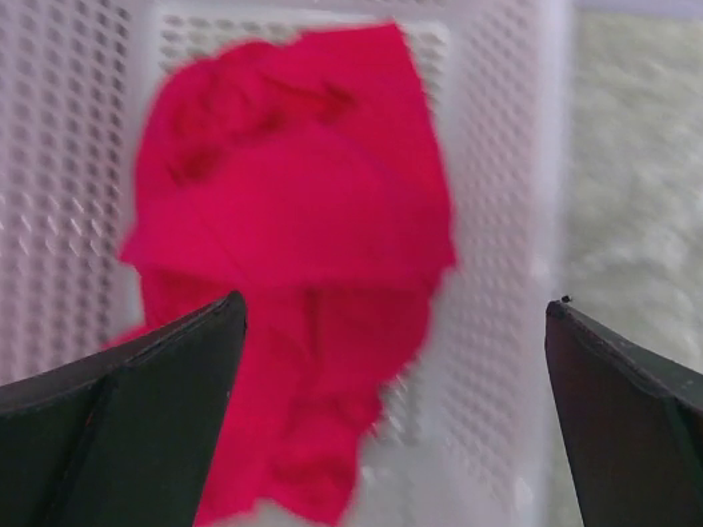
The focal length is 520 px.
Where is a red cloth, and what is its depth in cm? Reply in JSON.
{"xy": [292, 188], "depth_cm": 25.7}
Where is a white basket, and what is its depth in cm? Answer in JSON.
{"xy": [98, 8], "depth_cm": 27.9}
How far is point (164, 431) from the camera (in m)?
0.10
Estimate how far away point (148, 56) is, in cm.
31.3
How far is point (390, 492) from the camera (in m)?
0.29
